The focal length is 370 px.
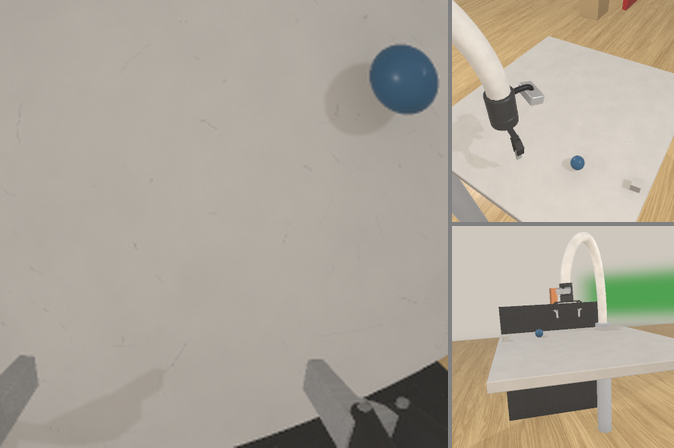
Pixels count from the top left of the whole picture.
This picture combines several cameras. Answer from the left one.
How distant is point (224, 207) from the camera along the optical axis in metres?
0.205

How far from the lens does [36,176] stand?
19.0 centimetres

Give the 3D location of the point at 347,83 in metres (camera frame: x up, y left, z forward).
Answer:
(0.083, -0.073, 0.201)

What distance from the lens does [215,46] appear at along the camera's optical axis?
0.190m

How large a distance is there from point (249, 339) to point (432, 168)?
16.1 cm

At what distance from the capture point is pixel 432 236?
0.222 m

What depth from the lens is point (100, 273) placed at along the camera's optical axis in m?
0.203

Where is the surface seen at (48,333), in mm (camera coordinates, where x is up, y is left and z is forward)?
(-67, 109, 206)

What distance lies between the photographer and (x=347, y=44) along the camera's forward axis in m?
0.197

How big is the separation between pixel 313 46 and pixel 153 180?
120mm

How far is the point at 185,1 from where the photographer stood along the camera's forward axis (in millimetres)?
184

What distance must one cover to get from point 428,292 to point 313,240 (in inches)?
3.85

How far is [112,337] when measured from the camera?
0.210m

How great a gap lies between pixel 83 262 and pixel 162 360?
77mm
